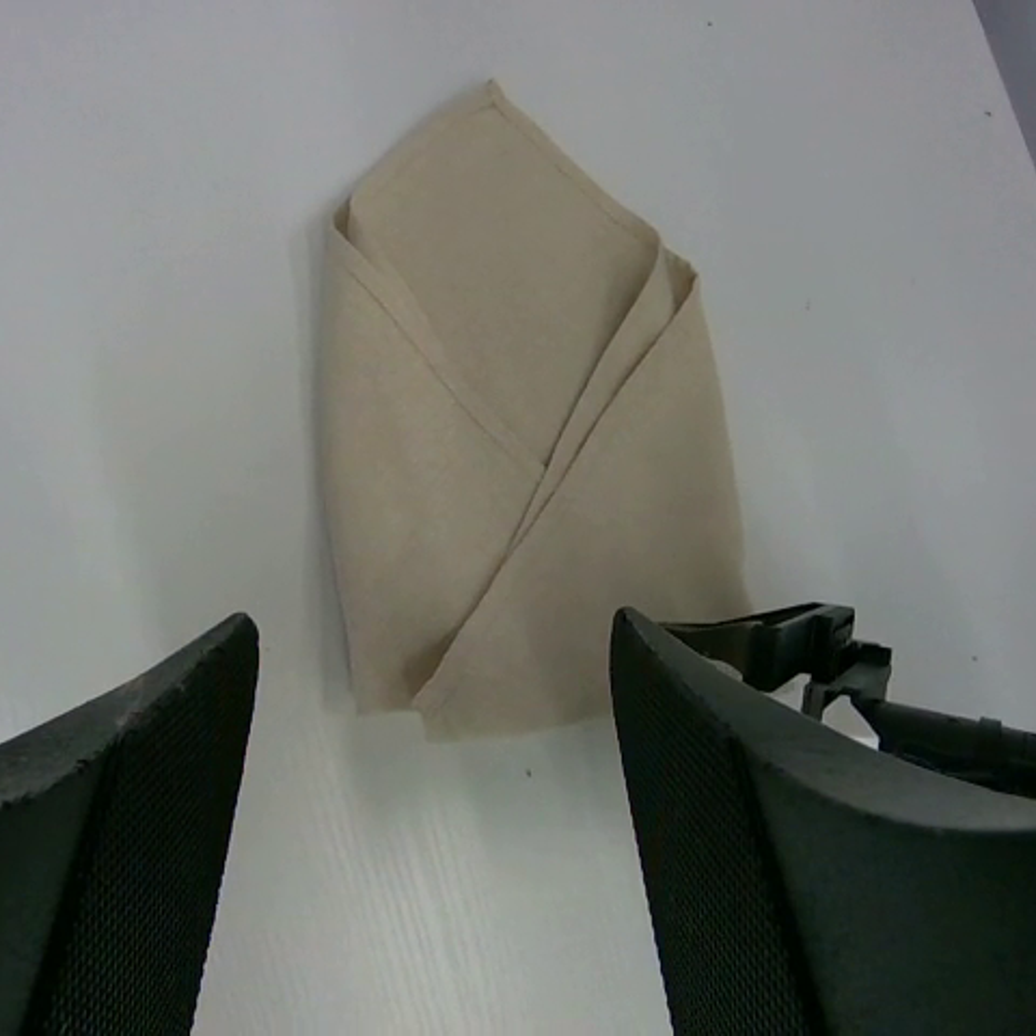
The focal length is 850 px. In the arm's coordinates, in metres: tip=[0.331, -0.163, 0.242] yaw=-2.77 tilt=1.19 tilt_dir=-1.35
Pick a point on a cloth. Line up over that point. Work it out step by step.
Cloth: at (532, 475)
Where the gripper would land: (240, 710)
Offset right in the picture ≈ 0.138 m
Offset up in the picture ≈ 0.119 m
Picture right, in the arm's axes = (cos(yaw), sin(yaw)) = (cos(-2.77), sin(-2.77)) = (-0.932, -0.363)
Picture up, in the arm's axes = (-sin(yaw), cos(yaw)) = (0.363, -0.932)
Move = offset right × picture right + offset up × picture up = 0.138 × (-0.932, -0.363) + 0.119 × (0.363, -0.932) = (-0.085, -0.161) m
New position = tip + move = (0.331, -0.163) + (-0.085, -0.161) = (0.246, -0.324) m
Distance to move = √((-0.085)² + (-0.161)²) = 0.182 m
Lined up already (within 0.02 m)? 0.182 ≥ 0.02, so no
